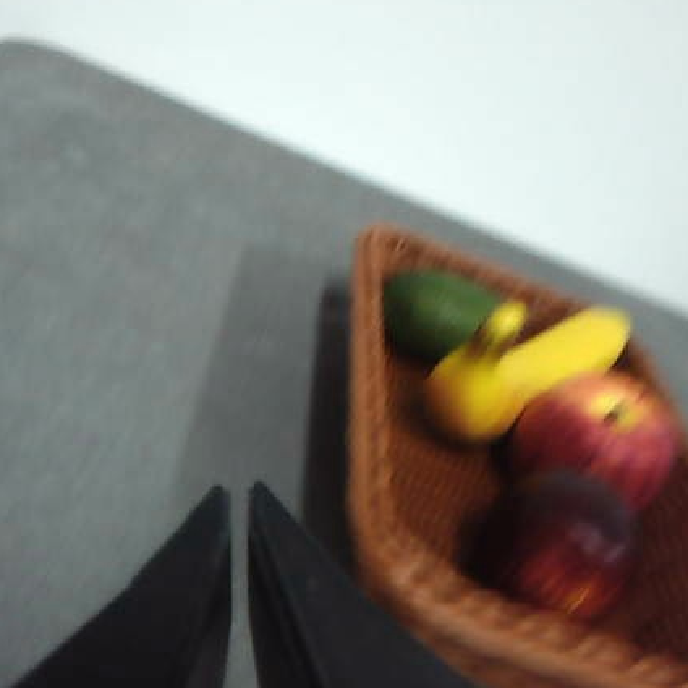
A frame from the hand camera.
If this image were projected onto a thin translucent screen, which side of the green fruit at (434, 308) would the red apple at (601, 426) seem to be on, right or left, to someone standing beside the projector?
Answer: Right.
Sweeping your gaze from the left side of the picture, which of the green fruit at (434, 308) or the red apple would you notice later?
Answer: The red apple.
Scanning the photo bottom row first and moving up, which gets encountered later, the red apple or the green fruit at (434, 308)?
Answer: The green fruit.
